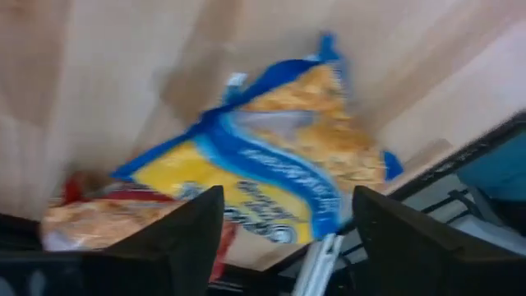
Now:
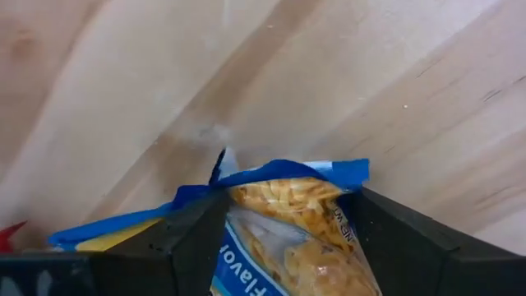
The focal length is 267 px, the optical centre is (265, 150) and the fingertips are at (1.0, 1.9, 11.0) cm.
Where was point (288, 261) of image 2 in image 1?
[299, 137]
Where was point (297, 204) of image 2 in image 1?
[301, 94]
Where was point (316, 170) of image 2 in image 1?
[311, 60]
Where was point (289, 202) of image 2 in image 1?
[292, 95]
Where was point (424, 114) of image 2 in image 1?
out of view
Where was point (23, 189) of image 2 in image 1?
[69, 143]
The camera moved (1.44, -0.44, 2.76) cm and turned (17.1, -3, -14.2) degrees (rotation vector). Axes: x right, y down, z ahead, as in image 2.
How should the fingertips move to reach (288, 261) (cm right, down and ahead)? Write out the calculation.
Same point in image 1: (299, 137)
Lens distortion: small
Corrected for the turn = (299, 137) rotated by (-17.1, 3, 14.2) degrees = (307, 229)
Disparity in y = 229 − 261 = -32 px
Pixels from centre = 229 − 150 = 79 px
Depth = (focal length × move down − pixels from centre × move ahead) / disparity = (267 × (-0.44) − 79 × 2.76) / (-32) = (-117.48 − 218.04) / (-32) = -335.52 / (-32) = 10.5 cm
Right of the camera = (x − centre x) × depth / focal length = (288 − 265) × 10.5 / 267 = 0.9 cm
Down from the camera = (y − centre y) × depth / focal length = (261 − 150) × 10.5 / 267 = 4.4 cm
From the fingertips = (right, down, depth) − fingertips = (0.9, 4.4, 10.5) − (1.0, 1.9, 11.0) = (-0.1, 2.5, -0.5) cm
Would the fingertips close on that exact spot? no
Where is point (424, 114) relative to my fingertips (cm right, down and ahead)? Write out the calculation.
Same point in image 1: out of view, so can't triangulate
Depth by eye ≈ 9.7 cm
Right of the camera = (x − centre x) × depth / focal length = (424 − 265) × 9.7 / 267 = 5.8 cm
Down from the camera = (y − centre y) × depth / focal length = (114 − 150) × 9.7 / 267 = -1.3 cm
From the fingertips = (right, down, depth) − fingertips = (5.8, -1.3, 9.7) − (1.0, 1.9, 11.0) = (4.8, -3.2, -1.3) cm
Would the fingertips close on that exact spot? no
